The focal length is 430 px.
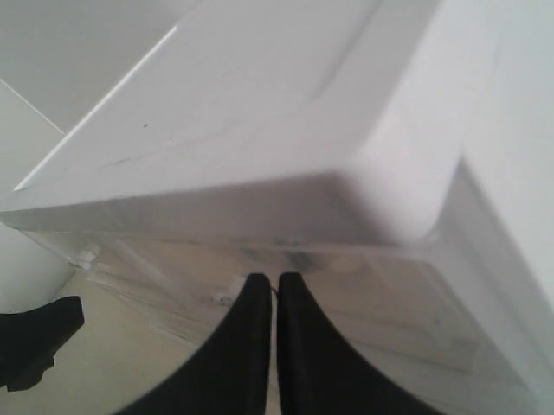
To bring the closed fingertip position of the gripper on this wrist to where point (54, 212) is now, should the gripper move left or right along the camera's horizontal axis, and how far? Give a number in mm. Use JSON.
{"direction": "left", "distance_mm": 100}

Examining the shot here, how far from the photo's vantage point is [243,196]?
0.086 m

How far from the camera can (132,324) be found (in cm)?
59.4

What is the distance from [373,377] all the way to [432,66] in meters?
0.053

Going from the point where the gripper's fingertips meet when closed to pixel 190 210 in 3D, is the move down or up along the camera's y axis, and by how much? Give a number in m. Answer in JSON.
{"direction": "up", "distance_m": 0.027}

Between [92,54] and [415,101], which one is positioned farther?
[92,54]

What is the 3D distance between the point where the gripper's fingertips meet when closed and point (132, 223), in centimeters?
5.4

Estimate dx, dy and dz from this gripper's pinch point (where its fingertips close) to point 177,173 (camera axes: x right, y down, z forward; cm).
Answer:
(-2.5, -3.6, -1.1)

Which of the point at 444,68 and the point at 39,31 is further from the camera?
the point at 39,31

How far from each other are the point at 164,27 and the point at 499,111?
440 mm

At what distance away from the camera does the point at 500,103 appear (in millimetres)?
91

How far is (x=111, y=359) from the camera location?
0.568m

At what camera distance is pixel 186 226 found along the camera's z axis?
4.54 inches

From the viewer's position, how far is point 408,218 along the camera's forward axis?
0.068 m

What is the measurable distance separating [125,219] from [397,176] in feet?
0.332

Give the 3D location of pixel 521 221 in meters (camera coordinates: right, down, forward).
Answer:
(0.055, 0.007, 0.096)

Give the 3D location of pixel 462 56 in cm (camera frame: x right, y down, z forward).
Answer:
(3.5, -2.5, 8.2)

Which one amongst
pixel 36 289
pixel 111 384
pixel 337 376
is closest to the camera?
pixel 337 376

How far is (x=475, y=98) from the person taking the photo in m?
0.084

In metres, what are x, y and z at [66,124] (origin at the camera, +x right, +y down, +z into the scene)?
(-0.407, -0.129, 0.835)

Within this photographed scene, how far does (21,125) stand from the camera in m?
0.851

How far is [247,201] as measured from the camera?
0.284 feet

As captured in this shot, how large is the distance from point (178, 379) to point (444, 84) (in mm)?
67

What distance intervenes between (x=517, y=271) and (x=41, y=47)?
721 mm

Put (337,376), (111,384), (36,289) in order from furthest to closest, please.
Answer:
(36,289)
(111,384)
(337,376)

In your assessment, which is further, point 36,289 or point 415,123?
point 36,289

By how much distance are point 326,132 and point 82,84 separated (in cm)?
68.6
